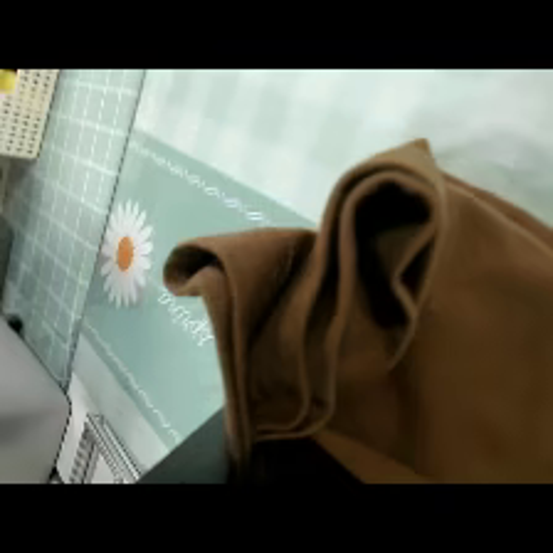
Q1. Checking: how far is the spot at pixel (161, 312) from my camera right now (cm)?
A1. 59.2 centimeters

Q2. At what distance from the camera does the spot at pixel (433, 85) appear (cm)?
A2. 34.3 centimeters

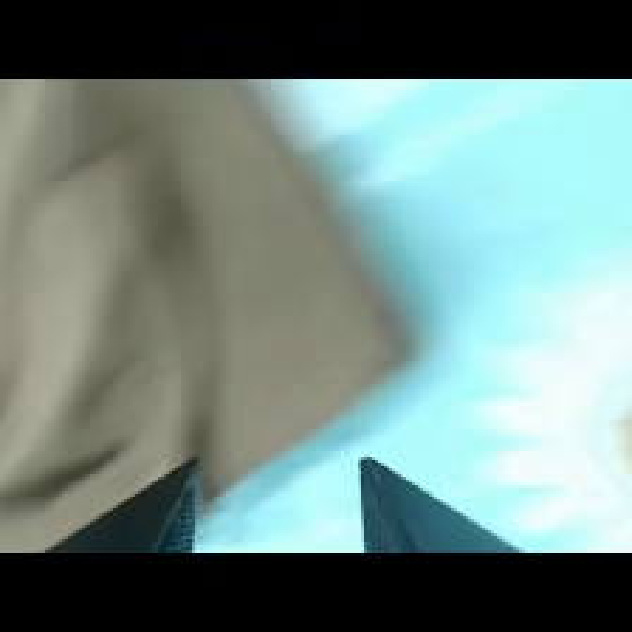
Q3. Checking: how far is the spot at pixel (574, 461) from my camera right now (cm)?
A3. 21.7 centimeters

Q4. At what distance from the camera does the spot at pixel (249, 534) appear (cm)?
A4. 32.0 centimeters

